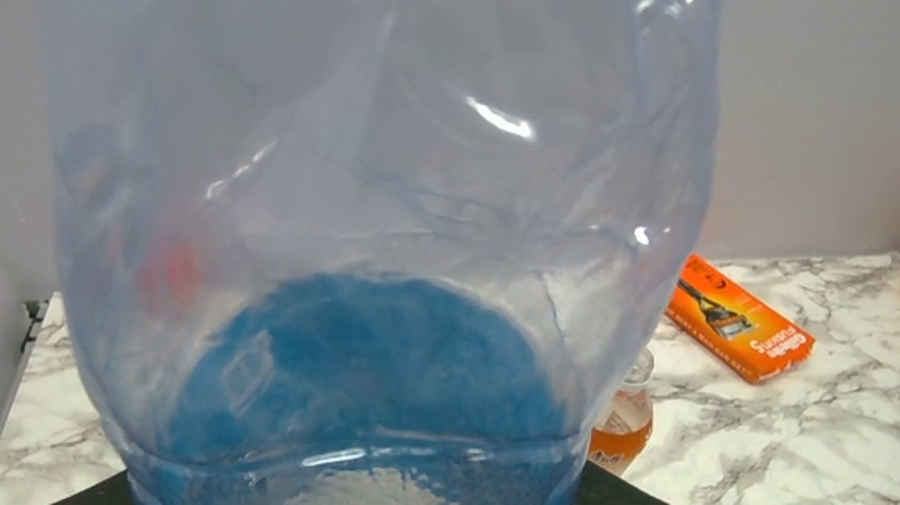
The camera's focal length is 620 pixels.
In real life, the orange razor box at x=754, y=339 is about 14.8cm long.
